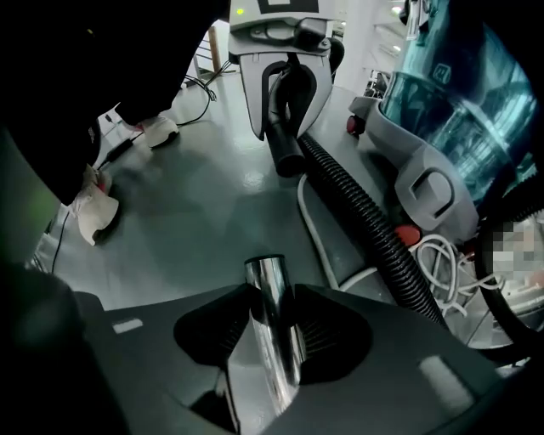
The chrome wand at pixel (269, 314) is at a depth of 8.9 centimetres.
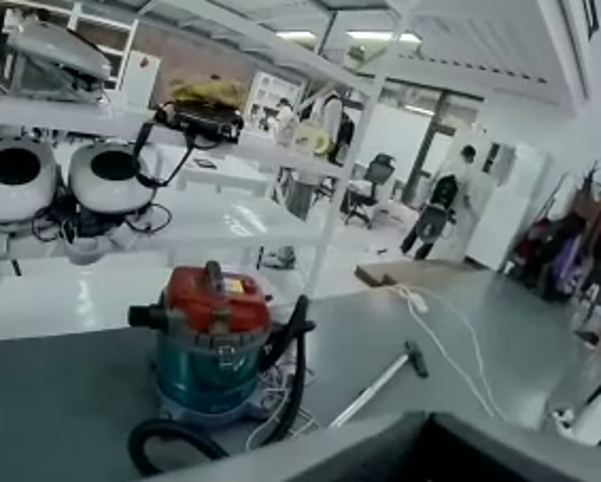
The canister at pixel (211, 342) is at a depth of 81.0 centimetres.
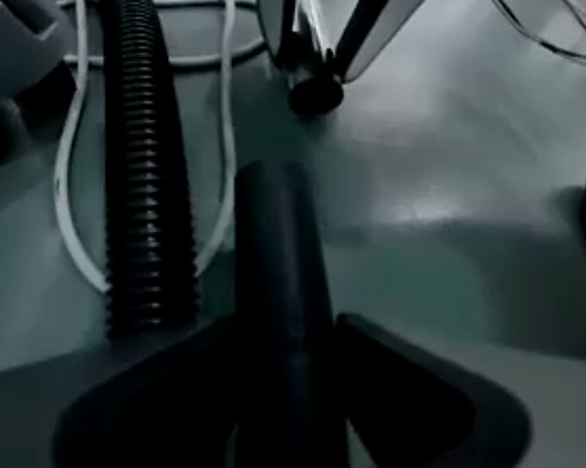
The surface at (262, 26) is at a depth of 16.5 centimetres.
